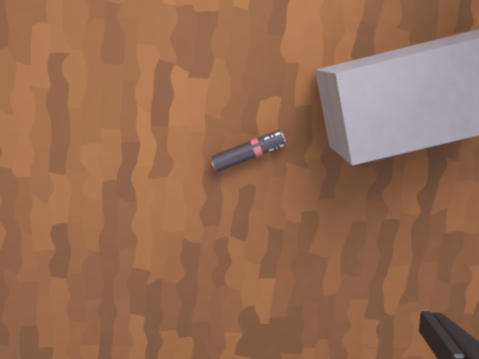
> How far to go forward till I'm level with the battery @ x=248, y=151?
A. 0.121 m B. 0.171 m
B. 0.171 m
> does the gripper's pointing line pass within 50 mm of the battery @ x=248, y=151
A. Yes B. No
A. Yes
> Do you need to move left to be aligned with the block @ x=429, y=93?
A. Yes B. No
B. No
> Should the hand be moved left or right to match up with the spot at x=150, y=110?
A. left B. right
A. left
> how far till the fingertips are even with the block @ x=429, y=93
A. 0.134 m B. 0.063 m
A. 0.134 m
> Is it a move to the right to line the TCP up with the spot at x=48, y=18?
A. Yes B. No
B. No
